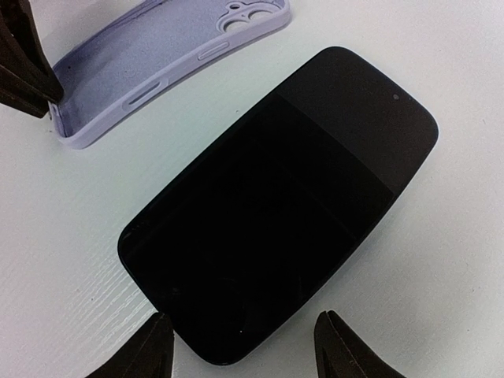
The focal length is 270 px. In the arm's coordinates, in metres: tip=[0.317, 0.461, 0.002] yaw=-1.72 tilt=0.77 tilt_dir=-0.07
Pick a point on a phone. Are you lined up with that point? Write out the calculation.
Phone: pixel (276, 205)
Going straight down, the gripper lands at: (244, 327)
Gap right in the image ~ 0.013 m
Gap up in the image ~ 0.046 m
Image right, in the arm's axes = (cos(yaw), sin(yaw)) = (cos(-1.72), sin(-1.72)) = (-0.149, -0.989)
Image up, in the arm's axes = (-sin(yaw), cos(yaw)) = (0.989, -0.149)
Move = gap right * image right + gap up * image up = 0.013 * (-0.149, -0.989) + 0.046 * (0.989, -0.149) = (0.044, -0.020) m
New position = tip + move = (0.317, 0.461) + (0.044, -0.020) = (0.361, 0.441) m
Distance to move = sqrt(0.044**2 + (-0.020)**2) = 0.048 m
Lined up (within 0.02 m)? 0.048 >= 0.02, so no
